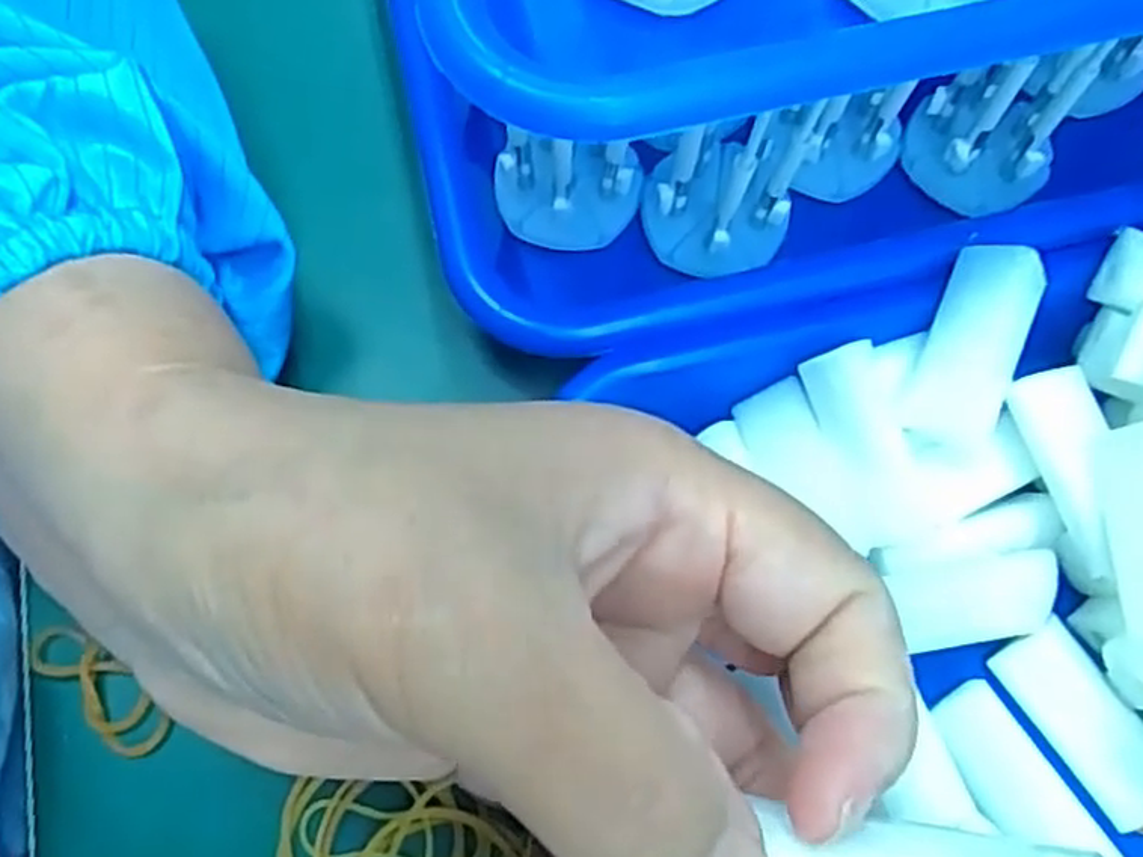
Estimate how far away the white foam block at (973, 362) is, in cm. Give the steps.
Edge pixels: (1008, 245), (934, 453)
Physical size ≈ 5.1 cm
Size in the image = √((1008 − 934)² + (453 − 245)²) = 221 px
Focal length ≈ 1010 px
Depth = focal length × physical size / size in the image = 1010 × 5.1 / 221 = 23.3 cm
